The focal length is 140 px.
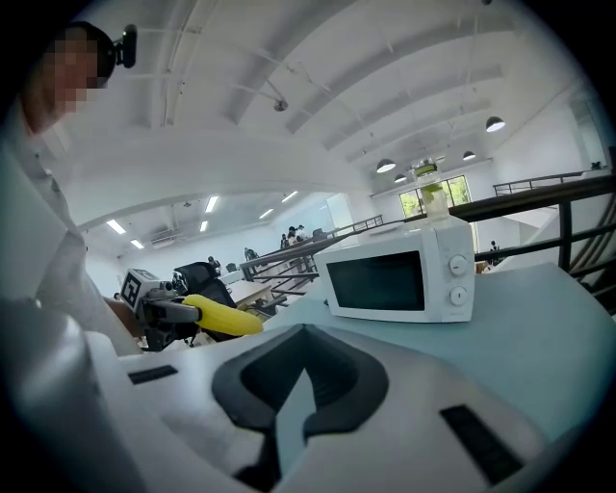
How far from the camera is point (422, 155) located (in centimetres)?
434.2

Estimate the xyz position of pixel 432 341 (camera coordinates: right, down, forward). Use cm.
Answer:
(29.2, 21.4, 24.7)

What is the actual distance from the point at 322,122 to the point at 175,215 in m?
5.657

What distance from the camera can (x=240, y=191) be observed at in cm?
213.2

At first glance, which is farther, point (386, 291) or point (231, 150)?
point (231, 150)

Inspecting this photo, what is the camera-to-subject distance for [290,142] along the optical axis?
307.4cm

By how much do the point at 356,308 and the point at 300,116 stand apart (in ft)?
12.684

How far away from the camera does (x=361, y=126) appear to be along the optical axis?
3.098m

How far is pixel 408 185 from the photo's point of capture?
532.6cm

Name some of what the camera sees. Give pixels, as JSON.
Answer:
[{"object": "cob", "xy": [222, 317]}]

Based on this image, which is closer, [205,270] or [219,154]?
[205,270]

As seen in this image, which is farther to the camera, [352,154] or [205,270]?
[352,154]

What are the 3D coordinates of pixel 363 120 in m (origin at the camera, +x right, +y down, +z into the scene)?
(1.455, -3.484, 2.979)

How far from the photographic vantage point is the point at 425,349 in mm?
239

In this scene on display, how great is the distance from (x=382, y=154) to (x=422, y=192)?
614.9 cm

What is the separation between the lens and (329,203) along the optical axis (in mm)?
5317

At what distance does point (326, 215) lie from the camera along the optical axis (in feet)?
17.430

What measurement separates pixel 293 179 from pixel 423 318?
3.284 metres
